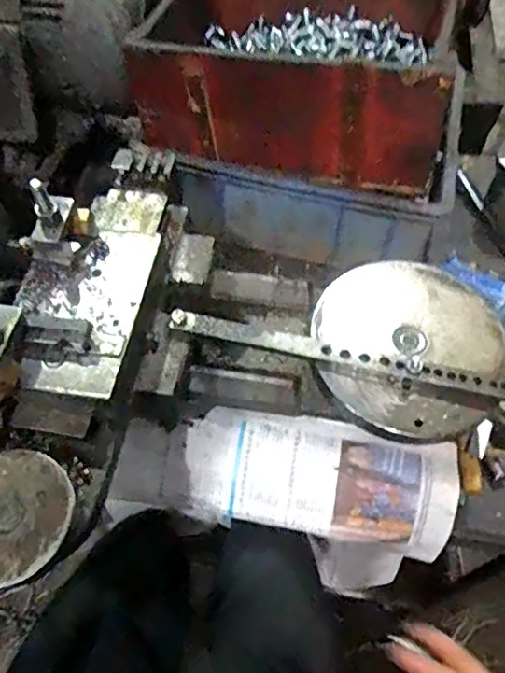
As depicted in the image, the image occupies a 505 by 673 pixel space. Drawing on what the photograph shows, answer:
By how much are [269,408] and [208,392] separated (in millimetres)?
60

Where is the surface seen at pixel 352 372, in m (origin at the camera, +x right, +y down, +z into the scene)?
(0.092, 0.033, 0.519)

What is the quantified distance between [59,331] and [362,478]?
33.2 centimetres

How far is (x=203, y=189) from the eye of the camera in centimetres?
72.2

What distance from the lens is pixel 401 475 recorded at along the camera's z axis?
1.879 feet

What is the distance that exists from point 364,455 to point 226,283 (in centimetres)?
23.3

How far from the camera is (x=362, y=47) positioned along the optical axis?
67.8cm

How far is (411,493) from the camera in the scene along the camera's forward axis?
575 millimetres

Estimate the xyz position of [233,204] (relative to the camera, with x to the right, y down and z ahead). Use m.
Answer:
(-0.025, -0.174, 0.735)

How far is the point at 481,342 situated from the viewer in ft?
1.810

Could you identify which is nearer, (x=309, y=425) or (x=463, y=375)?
(x=463, y=375)

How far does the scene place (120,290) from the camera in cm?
50.4

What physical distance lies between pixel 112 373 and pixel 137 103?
37.0 cm

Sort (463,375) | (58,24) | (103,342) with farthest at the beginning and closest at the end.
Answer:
(58,24) > (463,375) > (103,342)

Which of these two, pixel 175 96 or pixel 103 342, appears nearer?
pixel 103 342

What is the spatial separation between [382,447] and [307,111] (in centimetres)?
36.6

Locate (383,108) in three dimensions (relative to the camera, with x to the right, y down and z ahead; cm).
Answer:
(13.4, -23.4, 57.0)

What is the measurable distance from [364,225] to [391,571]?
0.468 m

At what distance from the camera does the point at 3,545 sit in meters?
0.416

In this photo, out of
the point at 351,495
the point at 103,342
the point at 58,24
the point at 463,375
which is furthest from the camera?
the point at 58,24

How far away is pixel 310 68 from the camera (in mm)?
560

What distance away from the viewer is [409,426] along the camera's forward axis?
0.505 meters

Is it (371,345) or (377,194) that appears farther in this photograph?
(377,194)
